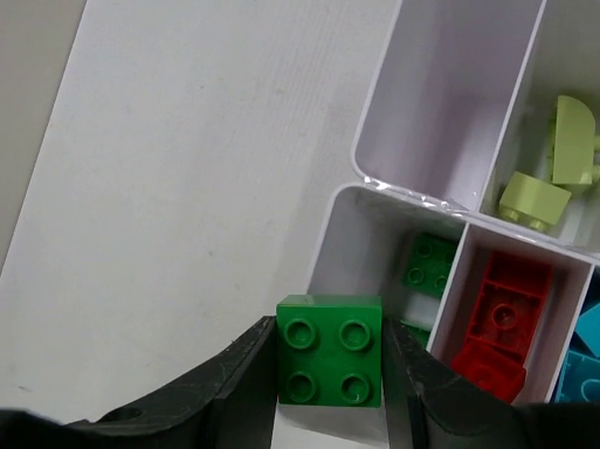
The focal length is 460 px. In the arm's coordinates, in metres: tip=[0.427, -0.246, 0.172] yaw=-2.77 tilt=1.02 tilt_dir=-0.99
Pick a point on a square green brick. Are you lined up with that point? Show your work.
Square green brick: pixel (329, 332)
Where the gripper would land if lowered vertically: (329, 327)
Error right in the picture ≈ 0.004 m
Error up in the picture ≈ -0.001 m
Picture right, in the arm's axes = (cos(yaw), sin(yaw)) = (cos(-2.77), sin(-2.77)) = (-0.932, -0.363)
Picture up, in the arm's axes = (-sin(yaw), cos(yaw)) = (0.363, -0.932)
Move = error right × picture right + error up × picture up = 0.004 × (-0.932, -0.363) + (-0.001) × (0.363, -0.932) = (-0.004, -0.001) m
Target = tip + move = (0.427, -0.246) + (-0.004, -0.001) = (0.423, -0.247) m
Length of the move = √((-0.004)² + (-0.001)²) = 0.004 m
Lined up (within 0.02 m)? 0.004 < 0.02, so yes
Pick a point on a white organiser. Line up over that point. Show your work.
White organiser: pixel (477, 66)
Where the gripper would land if lowered vertically: (329, 327)
Error right in the picture ≈ 0.046 m
Error up in the picture ≈ 0.139 m
Picture right, in the arm's axes = (cos(yaw), sin(yaw)) = (cos(-2.77), sin(-2.77)) = (-0.932, -0.363)
Picture up, in the arm's axes = (-sin(yaw), cos(yaw)) = (0.363, -0.932)
Move = error right × picture right + error up × picture up = 0.046 × (-0.932, -0.363) + 0.139 × (0.363, -0.932) = (0.008, -0.146) m
Target = tip + move = (0.427, -0.246) + (0.008, -0.146) = (0.435, -0.392) m
Length of the move = √(0.008² + (-0.146)²) = 0.146 m
Lined up to begin with (within 0.02 m)? 0.146 ≥ 0.02, so no
